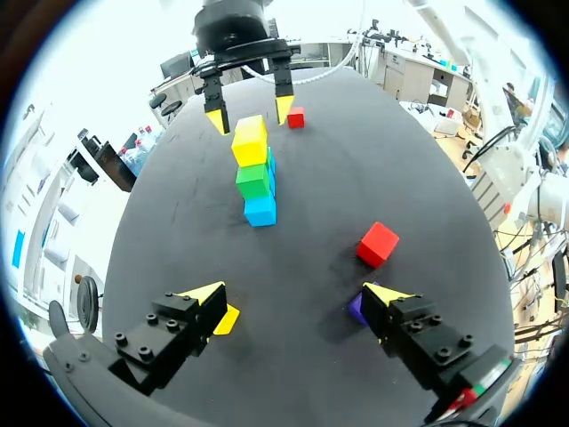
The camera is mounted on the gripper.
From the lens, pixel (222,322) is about fifteen centimetres away.
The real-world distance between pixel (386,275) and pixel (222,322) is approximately seventeen centimetres.
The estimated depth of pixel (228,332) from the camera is sixteen centimetres.
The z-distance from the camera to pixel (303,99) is forty centimetres.
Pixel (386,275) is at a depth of seventeen centimetres.
